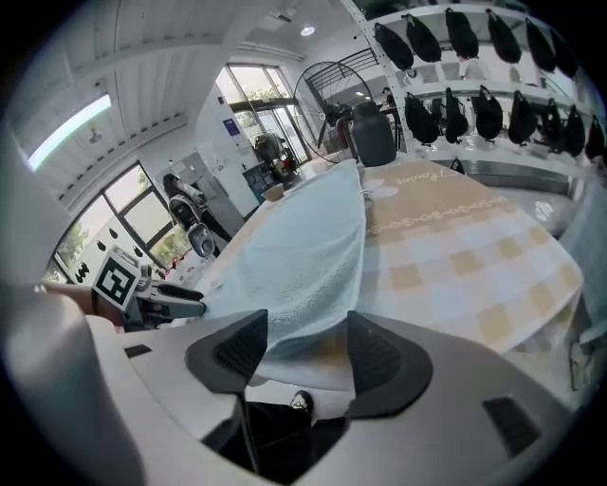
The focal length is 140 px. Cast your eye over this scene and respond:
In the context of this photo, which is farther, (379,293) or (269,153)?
(269,153)

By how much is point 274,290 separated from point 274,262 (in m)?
0.067

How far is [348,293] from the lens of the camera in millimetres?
146

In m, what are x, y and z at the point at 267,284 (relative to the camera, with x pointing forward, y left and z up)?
(0.200, 0.056, -0.063)

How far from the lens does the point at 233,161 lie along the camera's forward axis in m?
2.710

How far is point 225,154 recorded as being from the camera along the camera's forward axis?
8.492ft

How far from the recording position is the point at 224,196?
2518mm

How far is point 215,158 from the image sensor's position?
239.6cm

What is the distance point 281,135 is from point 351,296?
557.0cm

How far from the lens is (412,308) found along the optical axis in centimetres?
10.7

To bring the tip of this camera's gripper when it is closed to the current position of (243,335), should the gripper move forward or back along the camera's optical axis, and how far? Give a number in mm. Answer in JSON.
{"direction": "back", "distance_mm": 30}

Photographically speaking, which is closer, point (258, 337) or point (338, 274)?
point (258, 337)

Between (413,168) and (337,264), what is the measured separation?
381 millimetres

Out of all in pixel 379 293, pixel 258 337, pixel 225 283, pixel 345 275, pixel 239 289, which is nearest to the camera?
pixel 258 337

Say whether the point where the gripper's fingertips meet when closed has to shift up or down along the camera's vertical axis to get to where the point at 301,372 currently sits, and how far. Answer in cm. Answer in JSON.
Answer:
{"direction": "down", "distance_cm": 7.4}

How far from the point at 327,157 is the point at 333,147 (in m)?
1.221

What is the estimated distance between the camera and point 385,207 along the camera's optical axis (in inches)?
9.69

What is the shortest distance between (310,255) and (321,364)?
14.4 centimetres

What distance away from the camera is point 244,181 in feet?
9.201

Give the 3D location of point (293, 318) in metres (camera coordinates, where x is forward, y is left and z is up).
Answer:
(0.142, 0.013, -0.083)

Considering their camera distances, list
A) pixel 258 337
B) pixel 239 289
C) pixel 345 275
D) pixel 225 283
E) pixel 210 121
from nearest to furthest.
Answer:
pixel 258 337 < pixel 345 275 < pixel 239 289 < pixel 225 283 < pixel 210 121

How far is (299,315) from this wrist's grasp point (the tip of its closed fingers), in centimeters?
4.4

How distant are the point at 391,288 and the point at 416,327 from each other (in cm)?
7.3

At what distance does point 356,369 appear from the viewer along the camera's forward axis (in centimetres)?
8.5

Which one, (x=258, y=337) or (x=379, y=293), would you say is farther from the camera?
(x=379, y=293)

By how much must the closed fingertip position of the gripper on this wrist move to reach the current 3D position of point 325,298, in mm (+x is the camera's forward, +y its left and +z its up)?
(42, -28, -10)

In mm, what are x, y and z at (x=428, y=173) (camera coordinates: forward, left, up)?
(272, -304, 169)
